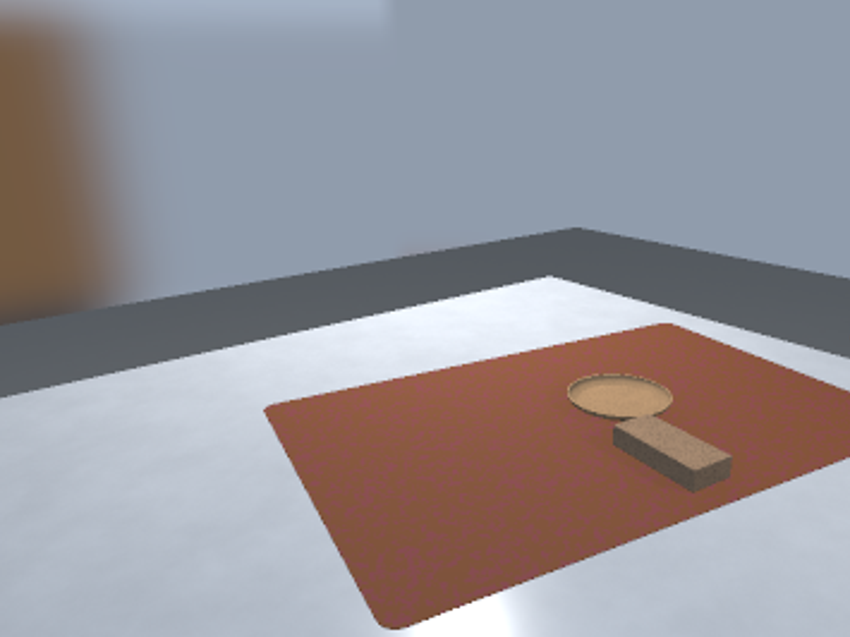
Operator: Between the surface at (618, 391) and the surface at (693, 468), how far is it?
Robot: Approx. 23 cm
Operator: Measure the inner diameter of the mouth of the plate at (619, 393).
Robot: Approx. 13 cm
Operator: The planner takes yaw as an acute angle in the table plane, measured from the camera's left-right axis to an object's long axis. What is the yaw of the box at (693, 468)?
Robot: Approx. 63 degrees
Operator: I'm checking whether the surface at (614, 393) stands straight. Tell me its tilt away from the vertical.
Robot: Approx. 88 degrees
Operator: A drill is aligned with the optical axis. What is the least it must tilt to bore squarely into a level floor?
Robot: Approx. 72 degrees
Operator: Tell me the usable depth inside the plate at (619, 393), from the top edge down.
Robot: Approx. 1 cm
